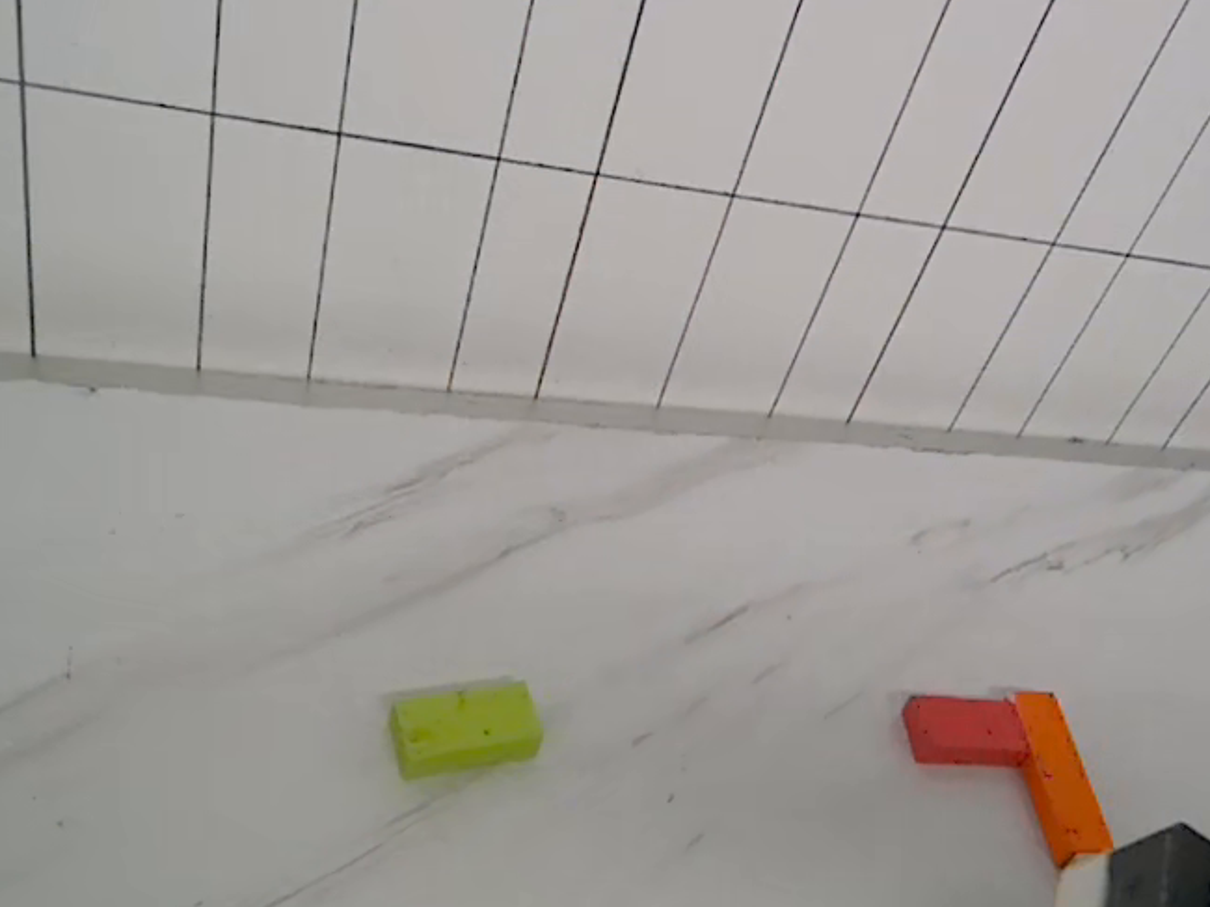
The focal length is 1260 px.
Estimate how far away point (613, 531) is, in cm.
65.9
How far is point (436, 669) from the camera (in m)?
0.567
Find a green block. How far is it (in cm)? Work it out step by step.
Position in the image: (457, 729)
Edges: (394, 741), (537, 715)
Size in pixels = √((537 − 394)² + (741 − 715)²) = 145 px
Physical size ≈ 6.1 cm
Depth = focal length × physical size / size in pixels = 1260 × 6.1 / 145 = 53.0 cm
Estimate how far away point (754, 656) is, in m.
0.631
